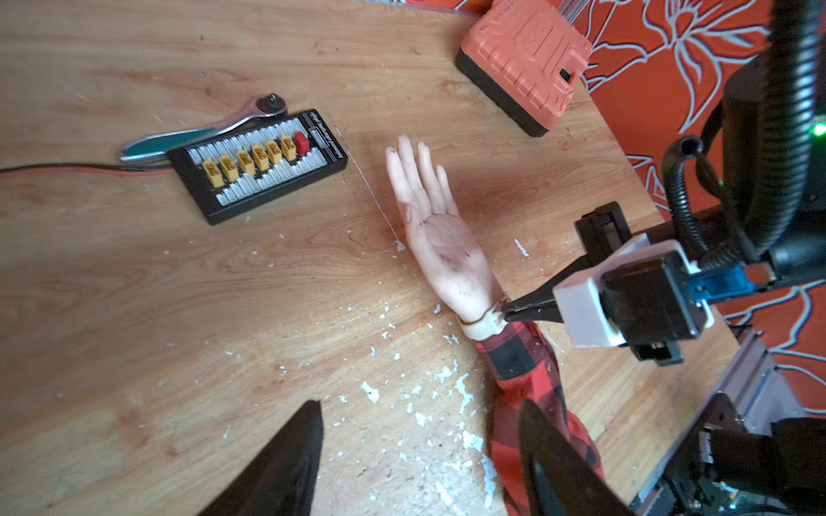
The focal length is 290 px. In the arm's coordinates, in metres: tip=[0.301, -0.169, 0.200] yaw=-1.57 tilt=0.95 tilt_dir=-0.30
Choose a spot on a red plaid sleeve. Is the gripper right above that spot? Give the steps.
Red plaid sleeve: pixel (517, 353)
Where the gripper would land: (338, 398)
Gap right in the image: about 0.146 m
Gap up in the image: about 0.034 m
Image right, in the arm's axes = (cos(yaw), sin(yaw)) = (cos(-1.57), sin(-1.57)) = (0.001, -1.000)
Image up, in the arm's axes = (-sin(yaw), cos(yaw)) = (1.000, 0.001)
Move = gap right * image right + gap up * image up = 0.146 * (0.001, -1.000) + 0.034 * (1.000, 0.001) = (0.034, -0.146) m
New position = tip + move = (0.301, -0.169) + (0.034, -0.146) = (0.335, -0.315) m
Distance to move = sqrt(0.034^2 + (-0.146)^2) = 0.150 m
Lined up (within 0.02 m)? 0.150 >= 0.02, so no
